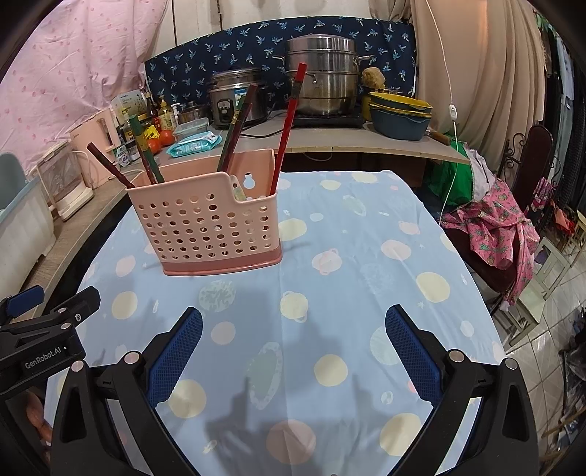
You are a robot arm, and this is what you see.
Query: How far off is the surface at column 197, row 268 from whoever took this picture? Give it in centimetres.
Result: 30.0
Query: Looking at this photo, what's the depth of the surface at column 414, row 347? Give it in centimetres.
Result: 7.8
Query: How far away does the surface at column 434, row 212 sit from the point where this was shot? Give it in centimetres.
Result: 81.2
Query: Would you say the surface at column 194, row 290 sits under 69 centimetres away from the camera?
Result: Yep
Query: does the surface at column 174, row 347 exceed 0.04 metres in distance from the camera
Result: Yep
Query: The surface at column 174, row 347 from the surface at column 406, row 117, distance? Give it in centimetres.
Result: 79.6
